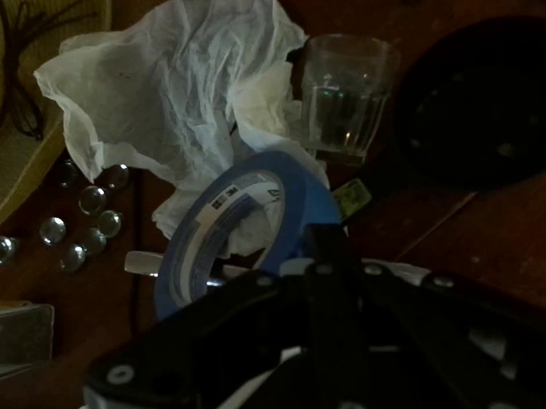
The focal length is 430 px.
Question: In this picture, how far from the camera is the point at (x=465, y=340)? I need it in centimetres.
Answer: 9.2 cm

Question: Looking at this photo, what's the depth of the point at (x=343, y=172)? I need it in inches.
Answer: 9.8 in

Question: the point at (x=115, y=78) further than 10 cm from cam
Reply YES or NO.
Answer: YES

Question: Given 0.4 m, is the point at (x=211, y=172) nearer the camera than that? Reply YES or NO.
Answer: YES

